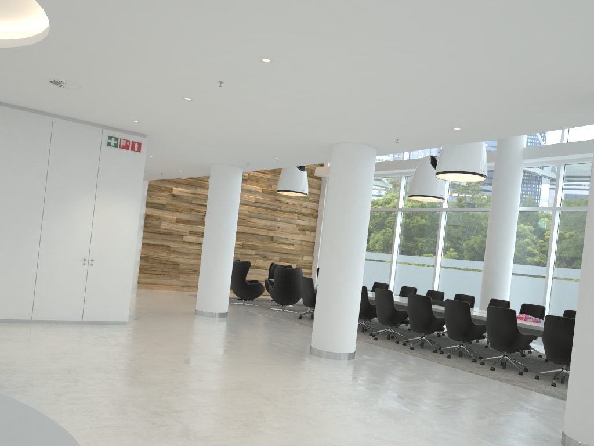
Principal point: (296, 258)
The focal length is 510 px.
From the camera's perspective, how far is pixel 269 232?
1705cm

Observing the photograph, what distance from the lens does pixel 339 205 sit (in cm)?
736

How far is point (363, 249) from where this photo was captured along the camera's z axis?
7.46m

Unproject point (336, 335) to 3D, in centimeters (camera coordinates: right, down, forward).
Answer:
(56, 110, 733)

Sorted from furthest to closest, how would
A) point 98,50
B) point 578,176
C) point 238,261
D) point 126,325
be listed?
point 238,261, point 578,176, point 126,325, point 98,50

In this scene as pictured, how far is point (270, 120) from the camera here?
260 inches

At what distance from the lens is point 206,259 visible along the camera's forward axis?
1040 centimetres

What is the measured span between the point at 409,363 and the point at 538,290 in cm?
626

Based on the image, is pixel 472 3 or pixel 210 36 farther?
pixel 210 36

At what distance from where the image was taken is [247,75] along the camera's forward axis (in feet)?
16.4

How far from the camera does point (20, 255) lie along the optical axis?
7.44m

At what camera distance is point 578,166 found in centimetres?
1178

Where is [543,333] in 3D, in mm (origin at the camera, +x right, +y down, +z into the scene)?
(3502, 1062, 7298)

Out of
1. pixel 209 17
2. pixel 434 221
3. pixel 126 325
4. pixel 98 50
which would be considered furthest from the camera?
pixel 434 221

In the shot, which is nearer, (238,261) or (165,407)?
(165,407)

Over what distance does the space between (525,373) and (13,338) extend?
721 centimetres

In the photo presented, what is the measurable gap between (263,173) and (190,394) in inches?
498

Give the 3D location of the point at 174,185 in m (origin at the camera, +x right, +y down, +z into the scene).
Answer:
(-3.60, -2.15, 15.11)

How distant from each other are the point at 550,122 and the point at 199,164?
23.3 ft

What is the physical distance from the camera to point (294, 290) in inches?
495

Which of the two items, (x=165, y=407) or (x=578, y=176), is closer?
(x=165, y=407)

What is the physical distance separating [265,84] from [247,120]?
1.54m

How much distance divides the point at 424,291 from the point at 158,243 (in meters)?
7.84
